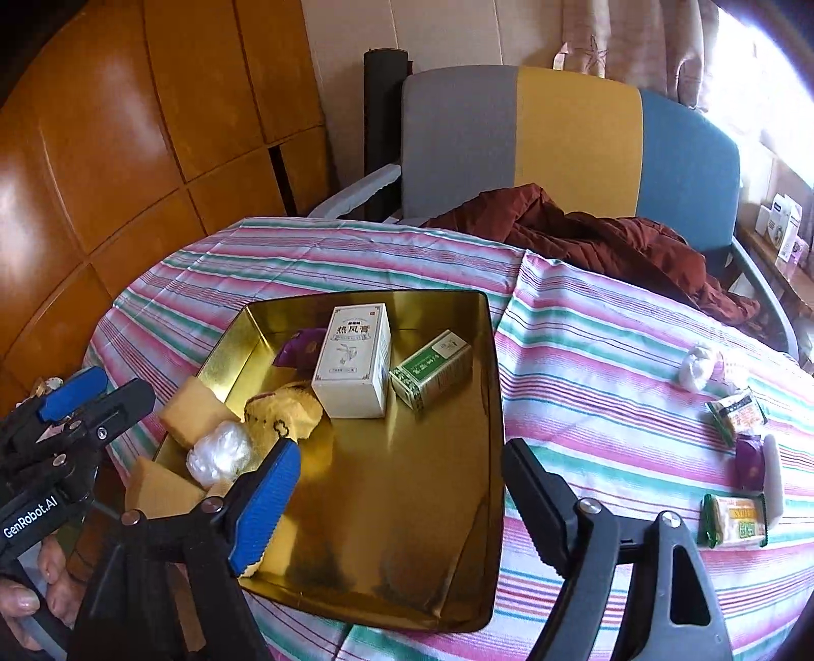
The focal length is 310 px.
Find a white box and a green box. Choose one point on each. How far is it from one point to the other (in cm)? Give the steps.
White box: pixel (354, 359), depth: about 25.3 cm
Green box: pixel (433, 369), depth: about 25.9 cm
Gap in the image plane: about 6.5 cm
Depth gap = 25.9 - 25.3 = 0.6 cm
Straight-line distance = sqrt(gap in the image plane^2 + depth gap^2) = sqrt(6.5^2 + 0.6^2) = 6.5 cm
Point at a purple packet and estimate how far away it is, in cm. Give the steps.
Position in the image: (300, 349)
Edge pixels: (292, 368), (308, 328)
Size in the image = sqrt((308 - 292)^2 + (368 - 328)^2) = 43 px
Real size: about 4.5 cm
Depth = focal length * real size / size in the image = 310 * 4.5 / 43 = 32.4 cm
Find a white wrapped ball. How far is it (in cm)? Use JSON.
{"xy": [219, 453], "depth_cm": 21.8}
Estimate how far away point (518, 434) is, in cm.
24.2
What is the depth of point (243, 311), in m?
0.33
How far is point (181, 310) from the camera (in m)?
0.47
